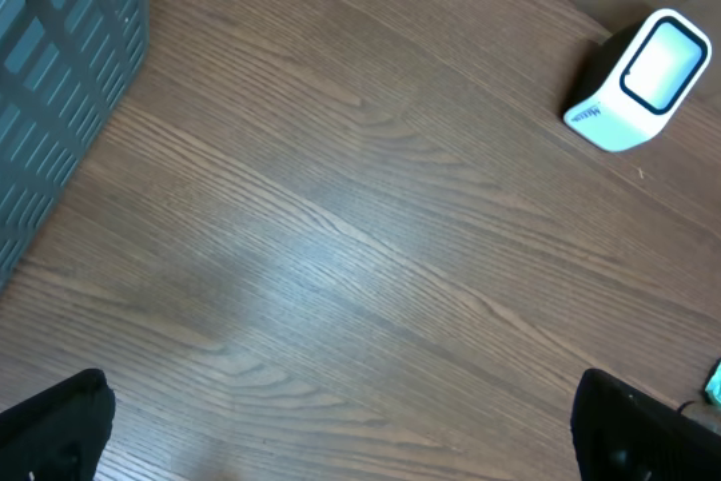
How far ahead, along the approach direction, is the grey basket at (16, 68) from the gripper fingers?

roughly 13.6 cm

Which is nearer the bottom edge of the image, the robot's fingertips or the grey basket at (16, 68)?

the robot's fingertips

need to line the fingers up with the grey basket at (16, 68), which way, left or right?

left

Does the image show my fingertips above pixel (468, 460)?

yes

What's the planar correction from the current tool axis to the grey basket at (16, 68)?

13.7 cm to the left, then 5.7 cm up

